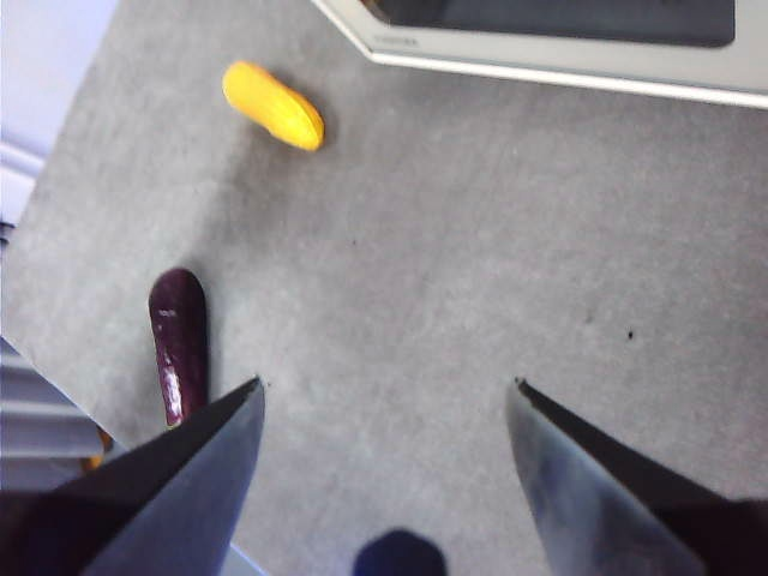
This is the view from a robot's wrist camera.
1. Check the distance from my fingertips to the yellow corn cob. (Unit: cm) Round it.
About 38 cm straight-line.
2. Check the distance from my fingertips to the dark purple eggplant. (Unit: cm) Round it.
About 37 cm straight-line.
3. Check the distance from my fingertips to the cream-white oven. (Unit: cm) Round it.
About 27 cm straight-line.
